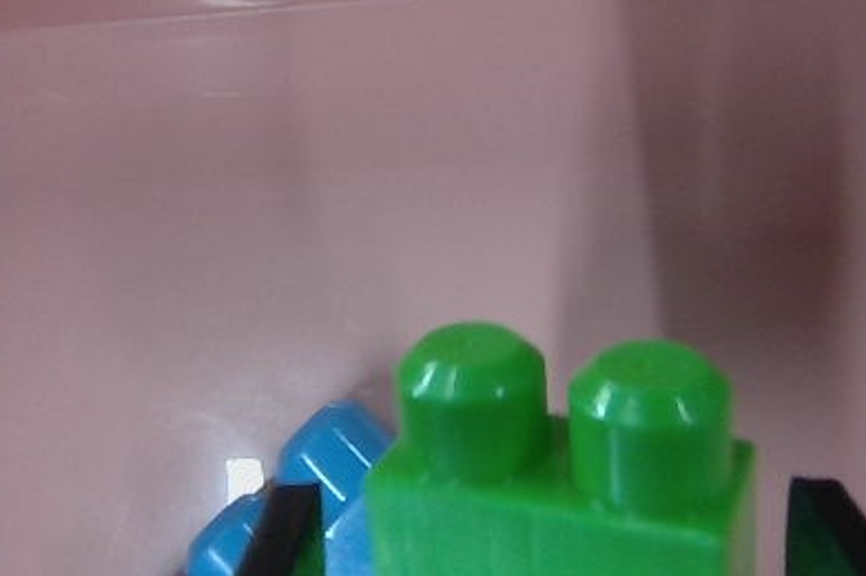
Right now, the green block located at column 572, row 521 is 0.018 m from the gripper tips.
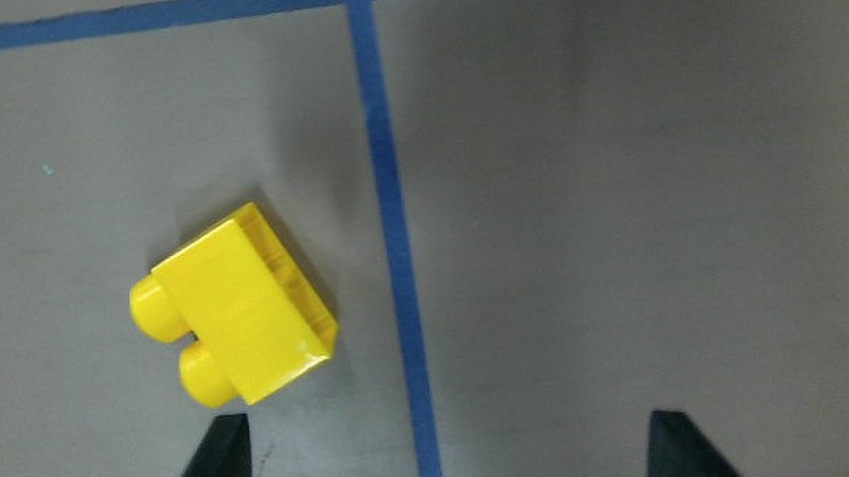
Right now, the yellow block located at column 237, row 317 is 0.107 m from the gripper tips.
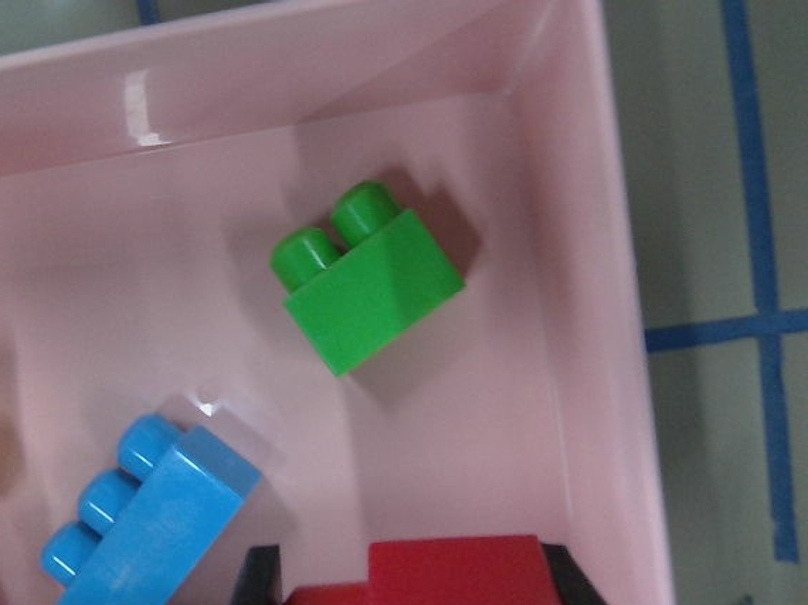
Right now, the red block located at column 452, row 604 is 0.035 m from the gripper tips.
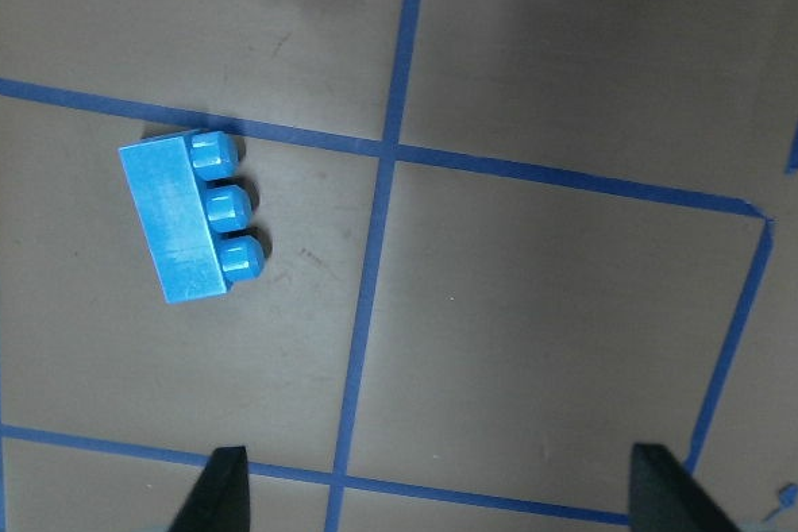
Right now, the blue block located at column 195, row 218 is 0.240 m from the gripper tips.
